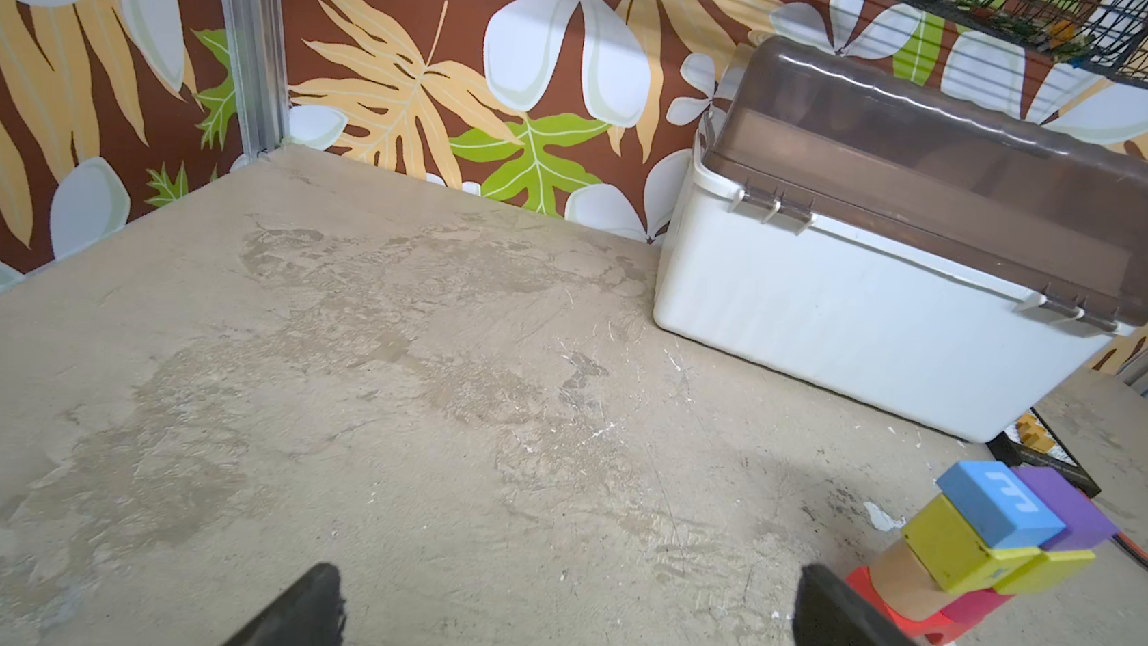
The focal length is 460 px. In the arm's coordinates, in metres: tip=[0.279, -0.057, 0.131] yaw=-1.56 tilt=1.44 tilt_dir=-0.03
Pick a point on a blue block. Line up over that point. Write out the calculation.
Blue block: pixel (997, 503)
Spot straight below the gripper: below the picture
Gap right in the picture ≈ 0.186 m
Gap up in the picture ≈ 0.065 m
Picture right, in the arm's axes = (cos(yaw), sin(yaw)) = (cos(-1.56), sin(-1.56)) = (0.011, -1.000)
Picture up, in the arm's axes = (-sin(yaw), cos(yaw)) = (1.000, 0.011)
Move = gap right × picture right + gap up × picture up = 0.186 × (0.011, -1.000) + 0.065 × (1.000, 0.011) = (0.067, -0.185) m
Goal = tip + move = (0.279, -0.057) + (0.067, -0.185) = (0.346, -0.242) m
Distance to move = √(0.067² + (-0.185)²) = 0.197 m
Lined up already (within 0.02 m)? 0.197 ≥ 0.02, so no
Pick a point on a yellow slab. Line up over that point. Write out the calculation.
Yellow slab: pixel (965, 566)
Spot straight below the gripper: below the picture
Gap right in the picture ≈ 0.189 m
Gap up in the picture ≈ 0.057 m
Picture right, in the arm's axes = (cos(yaw), sin(yaw)) = (cos(-1.56), sin(-1.56)) = (0.011, -1.000)
Picture up, in the arm's axes = (-sin(yaw), cos(yaw)) = (1.000, 0.011)
Move = gap right × picture right + gap up × picture up = 0.189 × (0.011, -1.000) + 0.057 × (1.000, 0.011) = (0.059, -0.188) m
Goal = tip + move = (0.279, -0.057) + (0.059, -0.188) = (0.338, -0.245) m
Distance to move = √(0.059² + (-0.188)²) = 0.197 m
Lined up already (within 0.02 m)? 0.197 ≥ 0.02, so no
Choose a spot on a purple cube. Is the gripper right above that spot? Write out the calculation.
Purple cube: pixel (1088, 529)
Spot straight below the gripper: below the picture
Gap right in the picture ≈ 0.226 m
Gap up in the picture ≈ 0.060 m
Picture right, in the arm's axes = (cos(yaw), sin(yaw)) = (cos(-1.56), sin(-1.56)) = (0.011, -1.000)
Picture up, in the arm's axes = (-sin(yaw), cos(yaw)) = (1.000, 0.011)
Move = gap right × picture right + gap up × picture up = 0.226 × (0.011, -1.000) + 0.060 × (1.000, 0.011) = (0.062, -0.225) m
Goal = tip + move = (0.279, -0.057) + (0.062, -0.225) = (0.341, -0.282) m
Distance to move = √(0.062² + (-0.225)²) = 0.233 m
Lined up (within 0.02 m)? 0.233 ≥ 0.02, so no
